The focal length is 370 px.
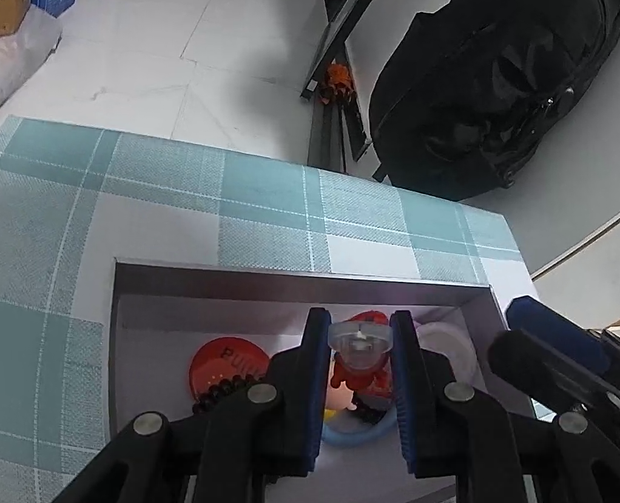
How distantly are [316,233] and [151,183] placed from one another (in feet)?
0.35

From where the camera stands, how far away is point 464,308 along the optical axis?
197 mm

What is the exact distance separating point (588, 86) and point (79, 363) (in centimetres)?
54.8

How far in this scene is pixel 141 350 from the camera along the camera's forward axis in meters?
0.15

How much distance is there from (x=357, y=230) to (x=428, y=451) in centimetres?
19.9

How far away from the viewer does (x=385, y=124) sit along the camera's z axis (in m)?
0.52

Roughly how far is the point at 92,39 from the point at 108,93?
27.3 cm

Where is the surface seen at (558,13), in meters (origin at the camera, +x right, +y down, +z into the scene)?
(0.263, -0.261, 0.278)

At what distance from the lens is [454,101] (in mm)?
413

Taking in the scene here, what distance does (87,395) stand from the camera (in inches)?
5.24

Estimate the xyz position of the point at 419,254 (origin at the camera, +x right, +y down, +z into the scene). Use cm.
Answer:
(8.0, 0.2, 26.7)

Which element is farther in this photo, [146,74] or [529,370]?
[146,74]

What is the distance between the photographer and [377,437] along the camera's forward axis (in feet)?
0.54

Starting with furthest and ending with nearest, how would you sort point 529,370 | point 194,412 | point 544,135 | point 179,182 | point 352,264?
point 544,135, point 352,264, point 179,182, point 194,412, point 529,370

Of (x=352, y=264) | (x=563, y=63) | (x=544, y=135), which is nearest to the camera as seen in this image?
(x=352, y=264)

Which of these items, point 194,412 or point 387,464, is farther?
point 387,464

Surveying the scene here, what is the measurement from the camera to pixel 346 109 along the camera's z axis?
1.01 m

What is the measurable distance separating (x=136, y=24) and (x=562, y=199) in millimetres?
1204

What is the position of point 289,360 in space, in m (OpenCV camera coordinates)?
(-0.005, 0.027, 0.091)

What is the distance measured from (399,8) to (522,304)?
1.06 metres

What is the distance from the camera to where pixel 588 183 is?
14.52 inches

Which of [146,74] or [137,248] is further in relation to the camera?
[146,74]

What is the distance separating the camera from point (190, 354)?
0.536ft
